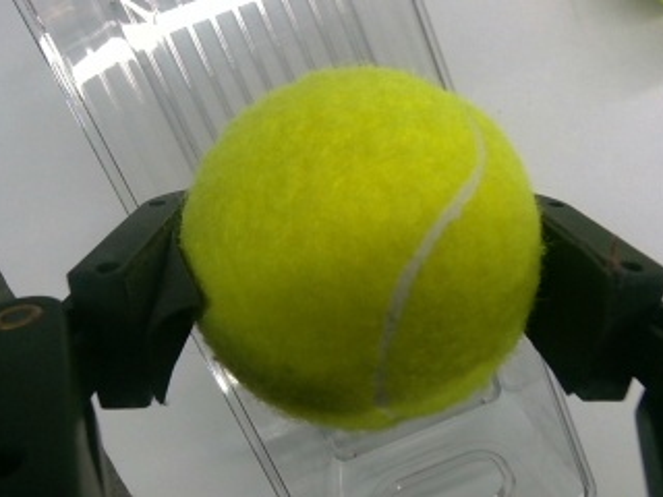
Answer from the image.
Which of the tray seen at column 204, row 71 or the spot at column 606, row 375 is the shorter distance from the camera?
the spot at column 606, row 375

